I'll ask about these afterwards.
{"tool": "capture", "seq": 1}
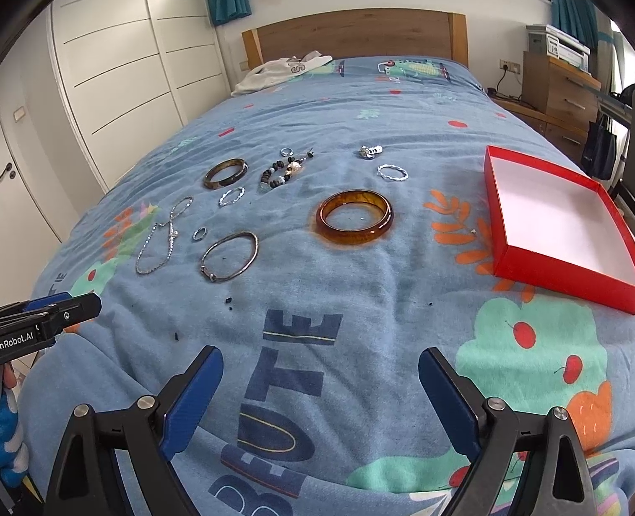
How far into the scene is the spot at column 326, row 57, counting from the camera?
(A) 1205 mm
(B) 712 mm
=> (A) 1205 mm
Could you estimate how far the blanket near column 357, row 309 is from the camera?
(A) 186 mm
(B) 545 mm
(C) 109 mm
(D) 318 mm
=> (A) 186 mm
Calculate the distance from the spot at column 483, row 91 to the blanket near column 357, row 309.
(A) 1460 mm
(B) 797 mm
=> (A) 1460 mm
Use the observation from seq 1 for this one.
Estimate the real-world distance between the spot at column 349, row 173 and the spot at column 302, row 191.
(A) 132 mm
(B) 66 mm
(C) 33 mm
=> (B) 66 mm
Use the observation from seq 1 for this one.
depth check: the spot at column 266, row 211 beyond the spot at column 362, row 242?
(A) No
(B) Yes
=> (B) Yes
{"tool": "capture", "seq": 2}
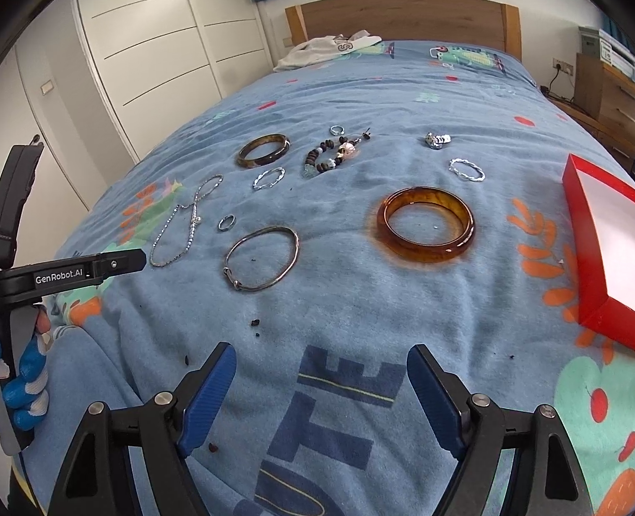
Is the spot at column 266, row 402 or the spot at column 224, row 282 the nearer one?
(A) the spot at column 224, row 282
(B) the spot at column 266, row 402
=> (B) the spot at column 266, row 402
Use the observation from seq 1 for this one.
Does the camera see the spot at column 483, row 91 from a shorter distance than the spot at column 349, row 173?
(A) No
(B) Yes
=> (A) No
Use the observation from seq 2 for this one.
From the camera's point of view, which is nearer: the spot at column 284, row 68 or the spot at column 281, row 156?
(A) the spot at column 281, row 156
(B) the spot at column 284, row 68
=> (A) the spot at column 281, row 156
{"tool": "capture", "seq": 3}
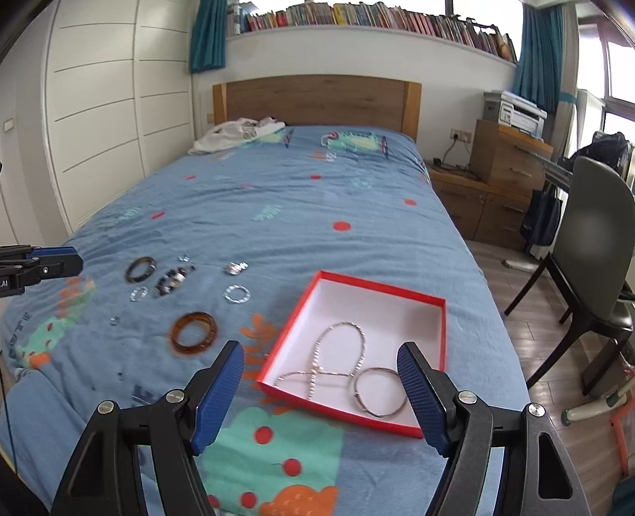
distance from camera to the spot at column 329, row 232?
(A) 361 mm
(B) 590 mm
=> (B) 590 mm
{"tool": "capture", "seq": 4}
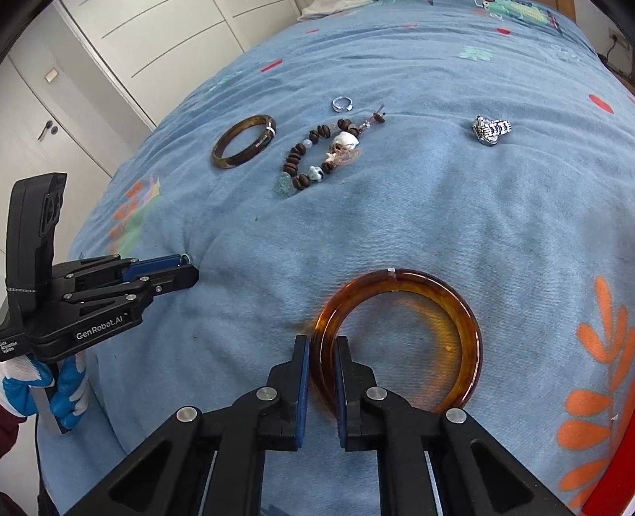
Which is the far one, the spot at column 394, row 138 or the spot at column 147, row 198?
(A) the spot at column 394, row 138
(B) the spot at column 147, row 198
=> (B) the spot at column 147, row 198
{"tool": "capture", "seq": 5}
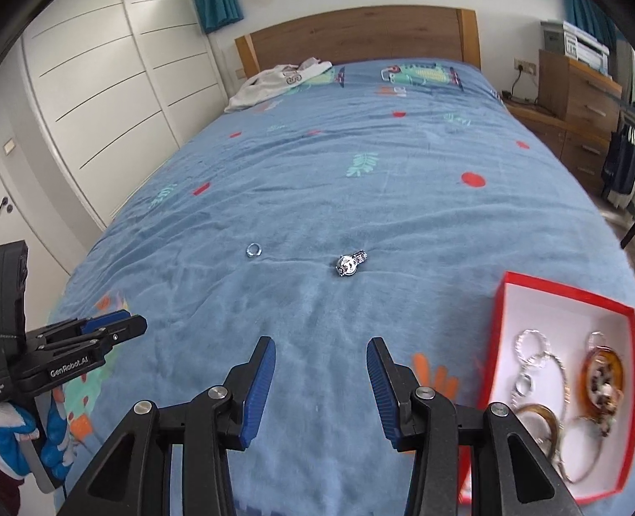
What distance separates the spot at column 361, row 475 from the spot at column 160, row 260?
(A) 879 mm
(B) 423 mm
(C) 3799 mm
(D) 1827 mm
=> (B) 423 mm
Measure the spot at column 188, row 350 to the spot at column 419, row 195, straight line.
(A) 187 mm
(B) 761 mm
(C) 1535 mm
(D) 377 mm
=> (D) 377 mm
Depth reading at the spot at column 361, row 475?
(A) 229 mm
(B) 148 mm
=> (B) 148 mm
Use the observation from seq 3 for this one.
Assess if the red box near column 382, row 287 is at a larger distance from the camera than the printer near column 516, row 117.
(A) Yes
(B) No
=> (B) No
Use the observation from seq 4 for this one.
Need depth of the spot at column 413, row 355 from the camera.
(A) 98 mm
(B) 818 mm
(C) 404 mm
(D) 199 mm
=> (A) 98 mm
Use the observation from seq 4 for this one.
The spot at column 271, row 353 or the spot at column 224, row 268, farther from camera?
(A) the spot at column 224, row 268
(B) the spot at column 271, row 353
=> (A) the spot at column 224, row 268
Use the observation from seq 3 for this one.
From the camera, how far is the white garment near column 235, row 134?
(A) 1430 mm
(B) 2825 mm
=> (A) 1430 mm
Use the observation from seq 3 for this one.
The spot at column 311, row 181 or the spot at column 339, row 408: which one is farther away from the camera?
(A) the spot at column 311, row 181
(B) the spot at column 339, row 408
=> (A) the spot at column 311, row 181
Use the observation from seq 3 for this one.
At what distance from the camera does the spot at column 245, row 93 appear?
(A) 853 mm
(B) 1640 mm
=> (B) 1640 mm
